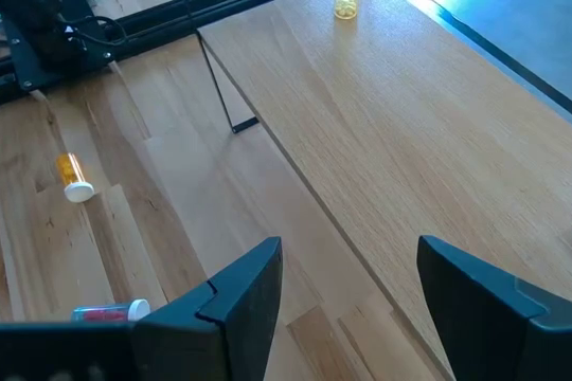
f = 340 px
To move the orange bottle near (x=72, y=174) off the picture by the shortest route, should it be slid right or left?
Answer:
left
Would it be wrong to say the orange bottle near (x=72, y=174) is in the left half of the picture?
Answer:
no
